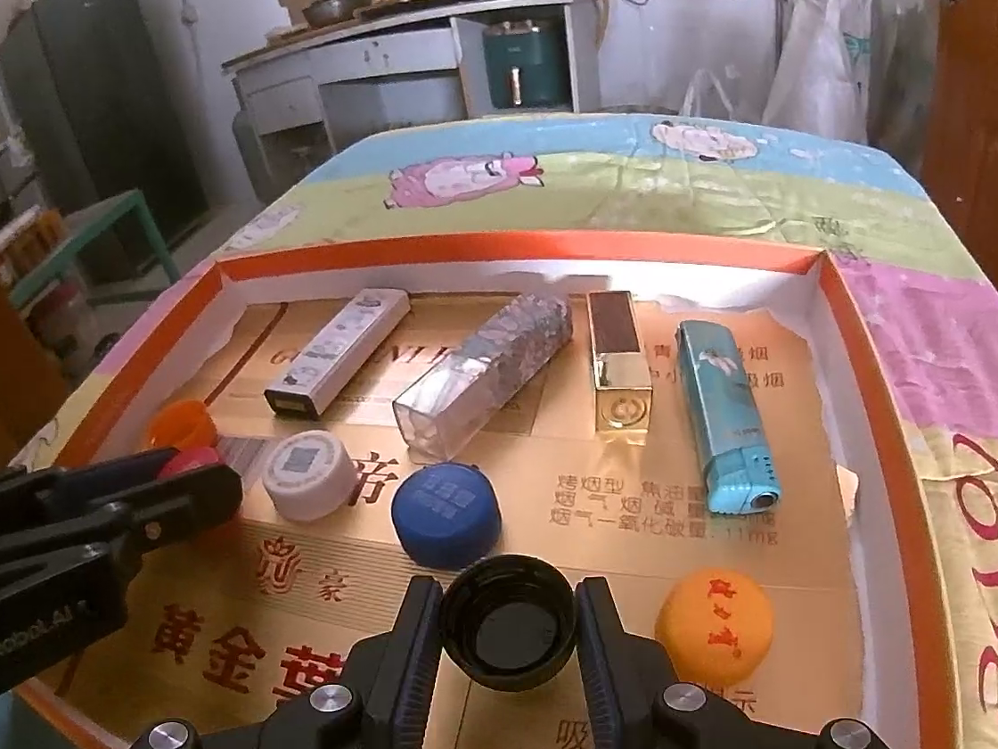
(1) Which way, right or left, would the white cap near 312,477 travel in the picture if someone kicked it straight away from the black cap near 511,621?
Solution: left
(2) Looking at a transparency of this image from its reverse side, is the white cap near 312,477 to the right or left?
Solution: right
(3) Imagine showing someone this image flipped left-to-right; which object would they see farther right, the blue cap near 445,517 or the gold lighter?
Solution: the blue cap
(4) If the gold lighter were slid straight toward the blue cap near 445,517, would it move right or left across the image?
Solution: left
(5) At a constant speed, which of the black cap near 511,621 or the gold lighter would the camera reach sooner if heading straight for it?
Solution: the black cap
